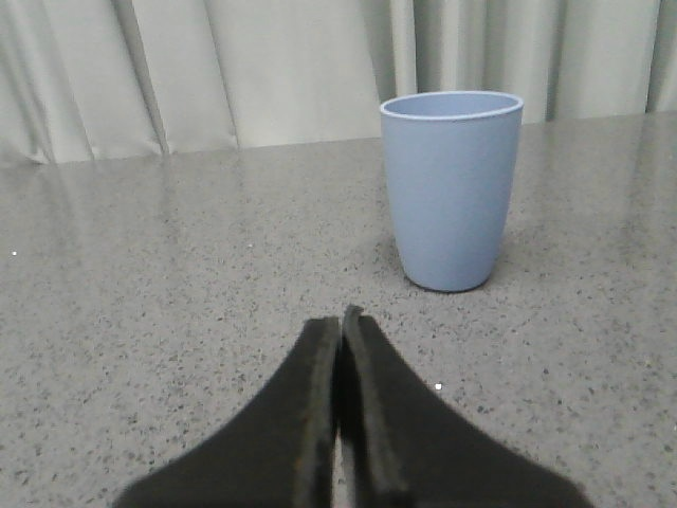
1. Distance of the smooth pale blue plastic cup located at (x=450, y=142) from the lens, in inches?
Its depth is about 10.2 inches.
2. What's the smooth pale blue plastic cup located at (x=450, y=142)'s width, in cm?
Best guess: 6.7 centimeters.
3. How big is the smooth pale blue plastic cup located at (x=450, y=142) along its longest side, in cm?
About 12.2 centimeters.
